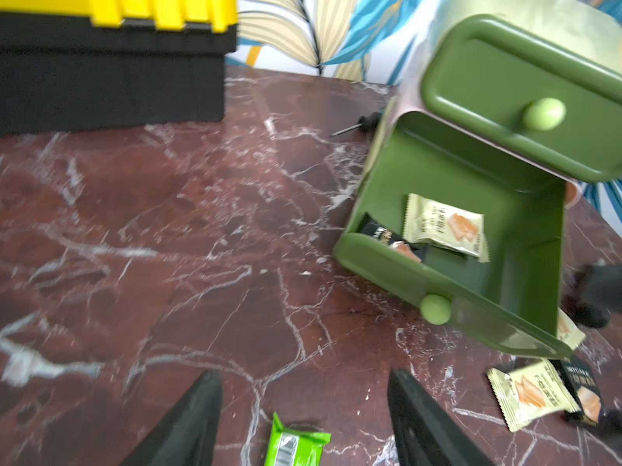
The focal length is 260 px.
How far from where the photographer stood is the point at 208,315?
0.255 metres

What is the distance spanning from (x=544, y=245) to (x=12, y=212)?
1.790ft

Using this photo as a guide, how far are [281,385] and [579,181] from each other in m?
0.341

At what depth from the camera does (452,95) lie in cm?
23.6

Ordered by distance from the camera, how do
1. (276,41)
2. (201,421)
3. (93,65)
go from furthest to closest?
1. (276,41)
2. (93,65)
3. (201,421)

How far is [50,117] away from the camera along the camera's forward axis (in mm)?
294

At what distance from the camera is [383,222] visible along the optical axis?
0.285 meters

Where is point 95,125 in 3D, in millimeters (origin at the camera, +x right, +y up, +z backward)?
(-274, 128, -324)

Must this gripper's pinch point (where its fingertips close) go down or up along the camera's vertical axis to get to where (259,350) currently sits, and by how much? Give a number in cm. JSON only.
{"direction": "down", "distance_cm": 5.6}

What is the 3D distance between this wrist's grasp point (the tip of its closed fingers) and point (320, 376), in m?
0.178

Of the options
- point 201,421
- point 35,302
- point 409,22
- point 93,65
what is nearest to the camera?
point 201,421

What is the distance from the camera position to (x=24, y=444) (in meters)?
0.180

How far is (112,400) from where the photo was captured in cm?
20.4

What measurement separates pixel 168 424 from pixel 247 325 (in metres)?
0.198

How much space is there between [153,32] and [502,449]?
1.719ft

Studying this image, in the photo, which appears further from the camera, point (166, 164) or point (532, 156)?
point (166, 164)

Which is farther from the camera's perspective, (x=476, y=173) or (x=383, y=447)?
(x=476, y=173)

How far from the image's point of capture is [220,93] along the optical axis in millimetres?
358

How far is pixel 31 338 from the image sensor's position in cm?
20.9

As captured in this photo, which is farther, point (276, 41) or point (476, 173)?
point (276, 41)

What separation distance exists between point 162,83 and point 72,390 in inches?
12.22

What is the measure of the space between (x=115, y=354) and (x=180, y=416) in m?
0.207

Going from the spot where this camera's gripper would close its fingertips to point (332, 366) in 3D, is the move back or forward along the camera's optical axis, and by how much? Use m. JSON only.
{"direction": "forward", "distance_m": 0.166}

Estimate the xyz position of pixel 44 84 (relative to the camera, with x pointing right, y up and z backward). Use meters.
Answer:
(-0.280, 0.146, -0.265)

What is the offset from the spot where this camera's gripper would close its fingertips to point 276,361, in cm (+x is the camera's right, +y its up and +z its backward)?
(-3.0, -6.5, -15.4)

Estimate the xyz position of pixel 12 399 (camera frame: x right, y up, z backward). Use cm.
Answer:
(-22.4, -11.7, -18.9)

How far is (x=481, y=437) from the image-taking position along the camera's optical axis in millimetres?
264
